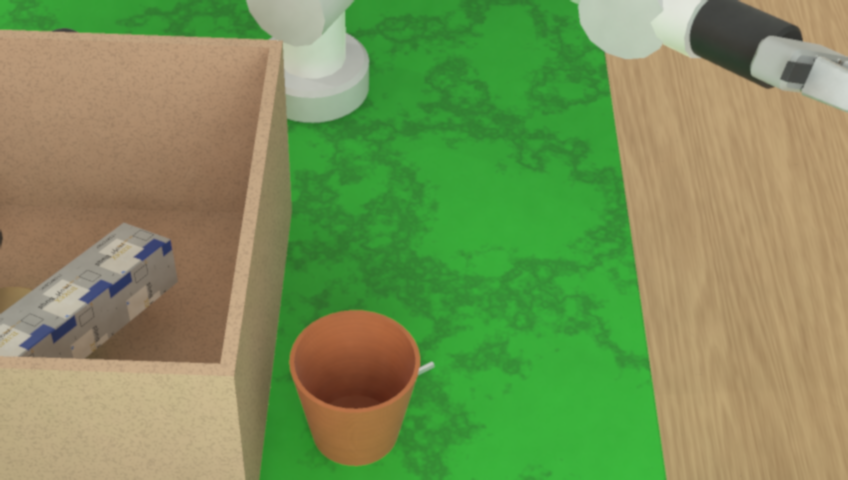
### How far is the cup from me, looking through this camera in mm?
937 mm

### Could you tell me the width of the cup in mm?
80 mm

